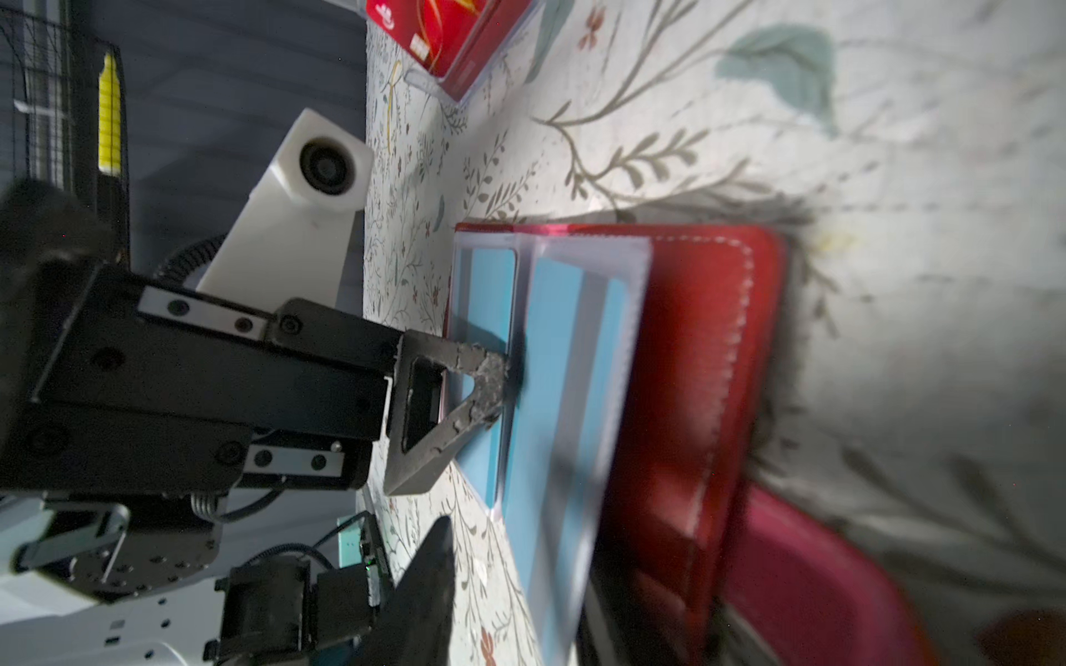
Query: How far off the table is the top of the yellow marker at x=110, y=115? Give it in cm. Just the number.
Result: 27.0
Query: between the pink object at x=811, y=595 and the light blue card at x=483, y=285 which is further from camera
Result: light blue card
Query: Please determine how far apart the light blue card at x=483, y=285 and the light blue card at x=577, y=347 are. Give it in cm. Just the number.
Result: 6.6
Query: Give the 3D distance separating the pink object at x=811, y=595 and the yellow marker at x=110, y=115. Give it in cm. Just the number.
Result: 63.2
